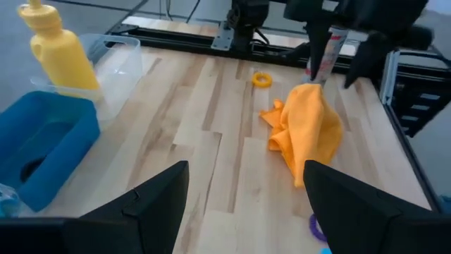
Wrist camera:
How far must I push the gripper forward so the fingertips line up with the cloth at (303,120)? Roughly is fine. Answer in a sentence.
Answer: For the fingertips to be even with the cloth at (303,120), the arm must advance 253 mm.
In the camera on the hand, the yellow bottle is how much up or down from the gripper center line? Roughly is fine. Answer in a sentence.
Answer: Seen from the wrist camera, the yellow bottle sits off the gripper axis vertically, at 54 mm up.
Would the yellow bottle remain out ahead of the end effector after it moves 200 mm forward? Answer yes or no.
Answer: Yes.
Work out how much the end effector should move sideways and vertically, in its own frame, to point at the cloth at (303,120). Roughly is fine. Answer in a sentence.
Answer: The alignment correction needed for the cloth at (303,120) in the end effector's frame is 111 mm right and 56 mm down.
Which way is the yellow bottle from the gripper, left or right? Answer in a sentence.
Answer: The lateral correction needed for the yellow bottle is to the left.
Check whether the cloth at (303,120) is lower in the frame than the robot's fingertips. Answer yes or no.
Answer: No.
